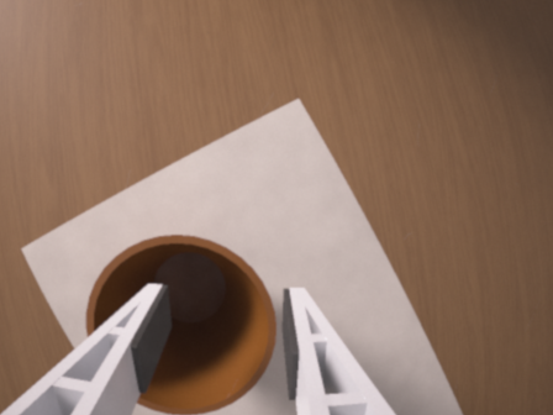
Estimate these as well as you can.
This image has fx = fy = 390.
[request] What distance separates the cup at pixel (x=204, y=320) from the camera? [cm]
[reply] 22.4 cm
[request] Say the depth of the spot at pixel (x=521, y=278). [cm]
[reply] 27.6 cm
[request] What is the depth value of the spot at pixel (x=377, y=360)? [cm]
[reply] 24.9 cm
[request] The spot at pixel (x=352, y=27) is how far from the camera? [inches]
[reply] 10.1 in
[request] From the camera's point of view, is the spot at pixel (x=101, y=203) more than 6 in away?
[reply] yes
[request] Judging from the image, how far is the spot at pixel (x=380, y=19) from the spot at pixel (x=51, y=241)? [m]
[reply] 0.280 m
